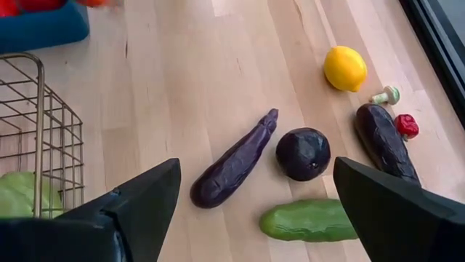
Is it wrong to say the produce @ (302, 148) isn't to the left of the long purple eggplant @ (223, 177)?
No
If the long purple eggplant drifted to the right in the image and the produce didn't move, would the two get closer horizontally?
Yes
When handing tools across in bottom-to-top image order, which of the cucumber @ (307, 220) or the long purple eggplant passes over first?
The cucumber
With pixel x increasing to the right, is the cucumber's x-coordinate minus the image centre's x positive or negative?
Positive
